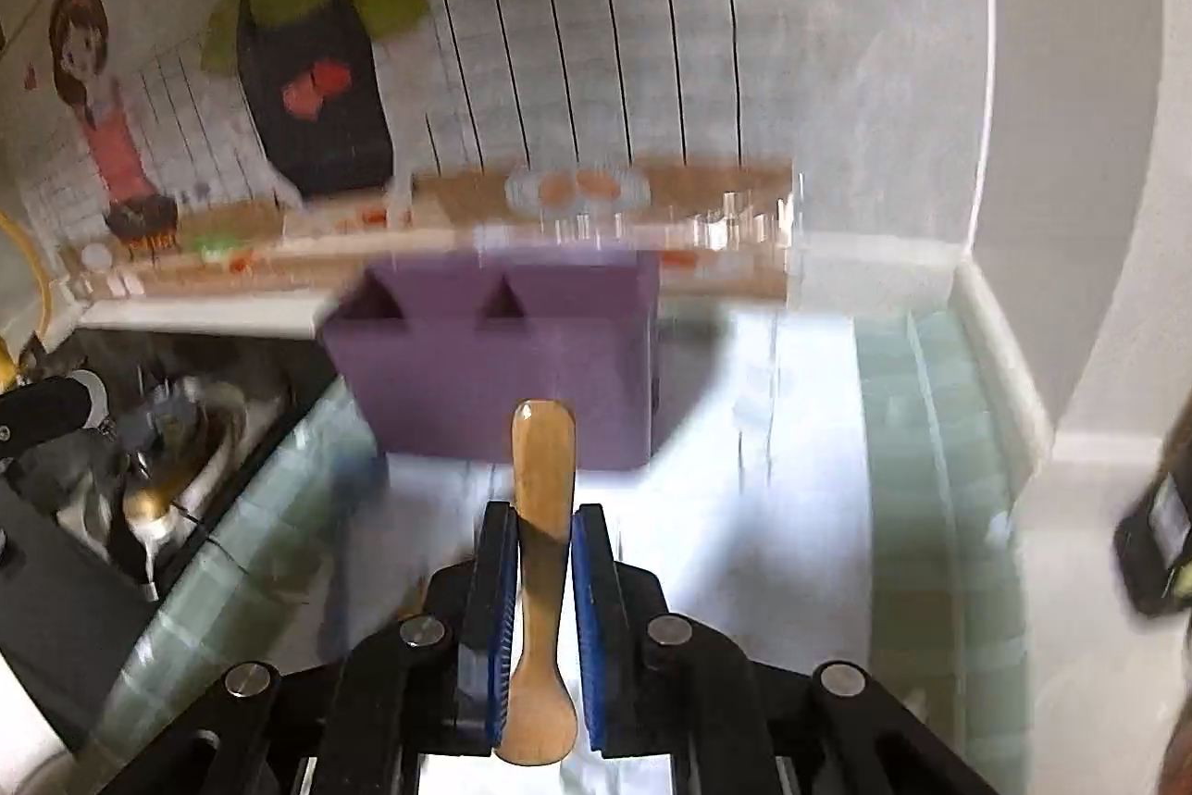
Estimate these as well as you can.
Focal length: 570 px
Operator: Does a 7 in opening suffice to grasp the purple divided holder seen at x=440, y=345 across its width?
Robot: yes
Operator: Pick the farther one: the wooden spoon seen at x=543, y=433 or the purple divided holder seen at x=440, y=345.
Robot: the purple divided holder
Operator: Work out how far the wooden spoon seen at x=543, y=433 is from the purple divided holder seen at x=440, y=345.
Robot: about 183 mm
